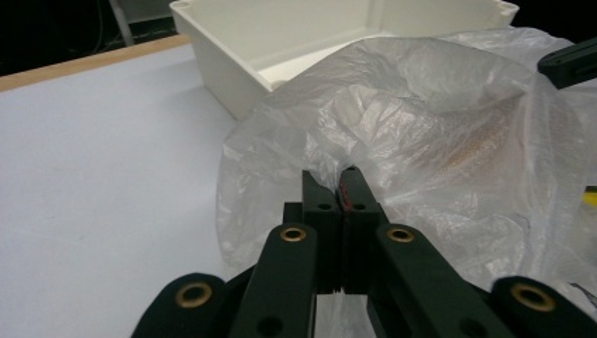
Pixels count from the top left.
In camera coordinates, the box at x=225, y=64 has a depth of 10 inches.
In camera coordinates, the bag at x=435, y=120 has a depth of 6 inches.
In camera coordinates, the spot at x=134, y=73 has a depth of 13 inches.
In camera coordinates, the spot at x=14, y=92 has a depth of 12 inches.
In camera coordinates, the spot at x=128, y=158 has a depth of 10 inches.
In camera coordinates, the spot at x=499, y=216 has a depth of 5 inches.
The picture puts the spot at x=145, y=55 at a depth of 15 inches.
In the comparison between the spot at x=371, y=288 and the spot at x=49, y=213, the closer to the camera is the spot at x=371, y=288.
